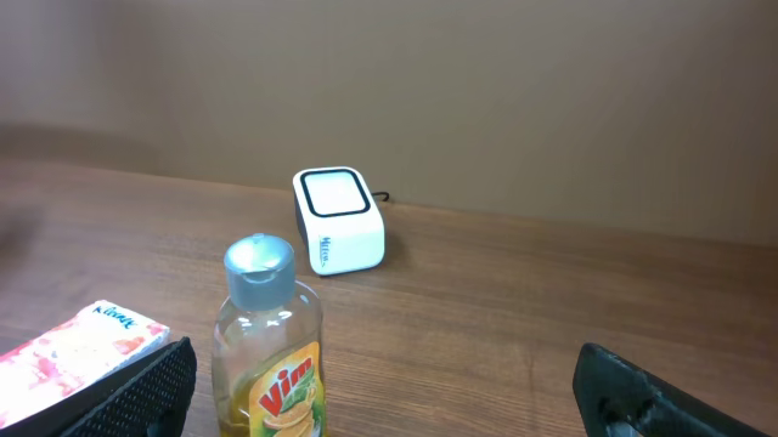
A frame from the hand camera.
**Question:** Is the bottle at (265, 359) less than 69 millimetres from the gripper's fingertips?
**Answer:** no

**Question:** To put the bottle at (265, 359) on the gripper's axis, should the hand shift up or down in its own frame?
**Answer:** down

